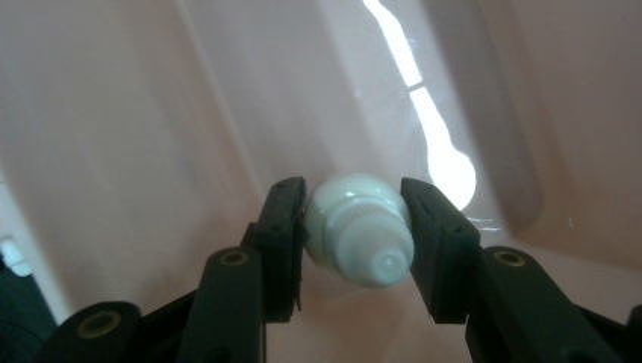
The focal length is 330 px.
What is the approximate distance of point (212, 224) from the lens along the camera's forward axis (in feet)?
0.613

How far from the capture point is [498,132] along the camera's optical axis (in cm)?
17.2

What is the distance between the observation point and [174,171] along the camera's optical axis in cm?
18.4

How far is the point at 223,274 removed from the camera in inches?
2.48

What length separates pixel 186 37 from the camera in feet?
0.572

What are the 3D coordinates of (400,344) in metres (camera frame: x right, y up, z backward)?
(0.047, -0.096, -0.192)

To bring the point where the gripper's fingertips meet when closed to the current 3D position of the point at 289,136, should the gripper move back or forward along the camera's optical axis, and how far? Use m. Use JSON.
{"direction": "forward", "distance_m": 0.065}

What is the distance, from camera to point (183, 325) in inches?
2.51

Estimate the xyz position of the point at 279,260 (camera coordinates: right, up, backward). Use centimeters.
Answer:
(-0.9, -1.8, -7.3)

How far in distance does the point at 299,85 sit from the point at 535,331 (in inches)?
5.96

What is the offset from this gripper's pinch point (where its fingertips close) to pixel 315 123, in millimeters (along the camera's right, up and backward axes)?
(-11, 38, -64)

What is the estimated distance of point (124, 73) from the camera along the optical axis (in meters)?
0.178

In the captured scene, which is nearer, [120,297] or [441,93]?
[441,93]

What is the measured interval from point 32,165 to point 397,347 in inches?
9.25

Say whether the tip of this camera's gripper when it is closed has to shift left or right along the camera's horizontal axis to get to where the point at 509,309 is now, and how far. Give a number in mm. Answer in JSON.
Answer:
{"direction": "right", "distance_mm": 22}

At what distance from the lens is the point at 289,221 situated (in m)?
0.079

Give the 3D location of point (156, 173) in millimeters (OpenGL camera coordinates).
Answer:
(-92, 5, -184)

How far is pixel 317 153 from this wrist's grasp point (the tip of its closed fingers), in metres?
0.070

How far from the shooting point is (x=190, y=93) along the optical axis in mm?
178

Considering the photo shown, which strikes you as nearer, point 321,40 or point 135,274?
point 321,40

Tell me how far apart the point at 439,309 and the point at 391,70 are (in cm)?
13.0

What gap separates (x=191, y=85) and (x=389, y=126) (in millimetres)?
109

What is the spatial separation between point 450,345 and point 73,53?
26.8 cm

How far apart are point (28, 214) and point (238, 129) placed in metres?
0.135
